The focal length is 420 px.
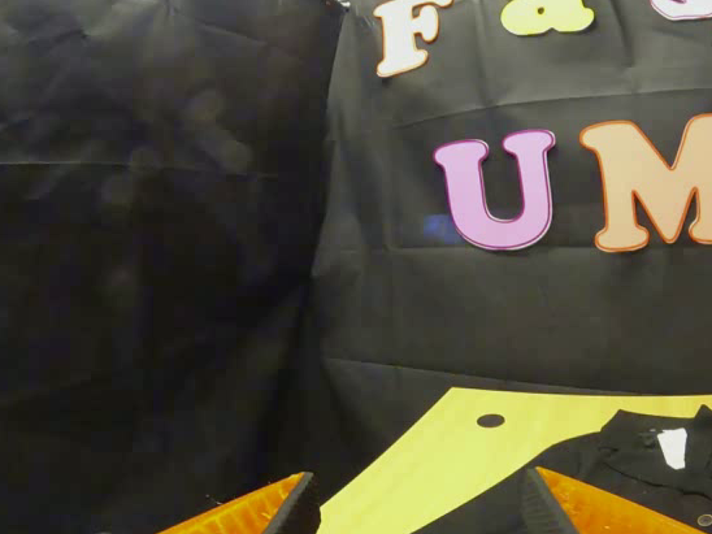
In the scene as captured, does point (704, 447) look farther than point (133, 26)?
No

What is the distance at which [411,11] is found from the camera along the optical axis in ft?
3.193

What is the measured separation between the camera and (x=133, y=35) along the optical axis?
584 millimetres

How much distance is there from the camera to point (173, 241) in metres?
0.718

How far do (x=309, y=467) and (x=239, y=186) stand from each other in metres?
0.817

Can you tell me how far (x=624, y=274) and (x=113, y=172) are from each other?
3.215ft

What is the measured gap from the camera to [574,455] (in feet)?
1.581

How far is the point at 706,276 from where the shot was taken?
23.24 inches

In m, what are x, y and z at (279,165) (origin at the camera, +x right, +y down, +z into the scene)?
(-0.196, -0.285, 0.992)

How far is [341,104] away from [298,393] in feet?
3.003

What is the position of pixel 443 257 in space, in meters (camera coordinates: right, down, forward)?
(0.207, -0.025, 0.959)

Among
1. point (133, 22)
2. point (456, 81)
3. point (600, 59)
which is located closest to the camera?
point (133, 22)

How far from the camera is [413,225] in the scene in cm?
100.9

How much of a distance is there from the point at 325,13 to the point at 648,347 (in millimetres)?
1407

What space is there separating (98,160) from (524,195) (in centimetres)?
83.4

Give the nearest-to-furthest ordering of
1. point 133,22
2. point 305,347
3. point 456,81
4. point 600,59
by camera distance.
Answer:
point 133,22 → point 600,59 → point 456,81 → point 305,347

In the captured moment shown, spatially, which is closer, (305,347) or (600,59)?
(600,59)

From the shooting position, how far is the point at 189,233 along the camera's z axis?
0.749 m

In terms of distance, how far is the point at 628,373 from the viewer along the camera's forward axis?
0.704m

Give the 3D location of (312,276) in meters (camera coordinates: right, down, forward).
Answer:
(-0.118, 0.027, 1.102)

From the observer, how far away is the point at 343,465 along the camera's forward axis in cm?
109.9

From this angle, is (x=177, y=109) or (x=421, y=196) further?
(x=421, y=196)

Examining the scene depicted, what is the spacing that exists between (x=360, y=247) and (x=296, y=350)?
1.155 feet
